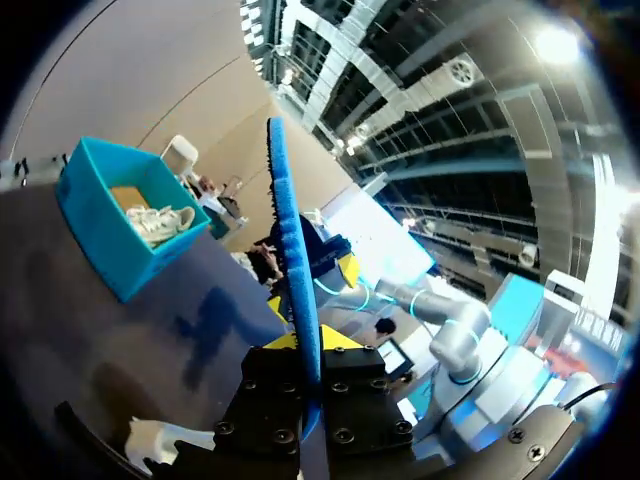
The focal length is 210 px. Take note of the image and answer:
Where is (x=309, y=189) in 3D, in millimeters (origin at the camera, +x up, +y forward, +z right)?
(627, 2327, -93)

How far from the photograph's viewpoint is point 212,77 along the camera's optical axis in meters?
1.406

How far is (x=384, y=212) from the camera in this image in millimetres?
1987

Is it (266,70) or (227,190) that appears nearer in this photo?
(227,190)

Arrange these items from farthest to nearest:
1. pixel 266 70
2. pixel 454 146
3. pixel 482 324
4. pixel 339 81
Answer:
pixel 266 70 → pixel 339 81 → pixel 454 146 → pixel 482 324

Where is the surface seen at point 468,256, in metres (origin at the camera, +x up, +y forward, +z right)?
(-0.376, 5.789, 5.048)

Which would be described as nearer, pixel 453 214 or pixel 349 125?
pixel 453 214

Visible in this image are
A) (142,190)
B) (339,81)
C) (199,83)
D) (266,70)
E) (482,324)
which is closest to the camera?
(482,324)

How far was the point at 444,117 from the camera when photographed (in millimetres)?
3397

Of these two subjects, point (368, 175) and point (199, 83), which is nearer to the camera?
point (199, 83)

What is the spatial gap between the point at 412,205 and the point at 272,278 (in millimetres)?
6047

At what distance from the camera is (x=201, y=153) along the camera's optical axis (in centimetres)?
218.7

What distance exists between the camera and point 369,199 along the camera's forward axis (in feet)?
6.723

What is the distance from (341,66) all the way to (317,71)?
1321 mm

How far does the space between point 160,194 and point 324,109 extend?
651.6cm

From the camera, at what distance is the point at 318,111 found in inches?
228.30

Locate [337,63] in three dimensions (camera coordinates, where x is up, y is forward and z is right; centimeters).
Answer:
(432.2, 363.6, 46.9)

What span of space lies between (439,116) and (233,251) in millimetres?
4853

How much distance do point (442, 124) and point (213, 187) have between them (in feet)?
15.723

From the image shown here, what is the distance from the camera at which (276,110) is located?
2208 mm

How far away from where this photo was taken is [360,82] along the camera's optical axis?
4.179m

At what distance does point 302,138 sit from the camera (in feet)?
7.454

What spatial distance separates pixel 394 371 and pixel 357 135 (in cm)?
612.2
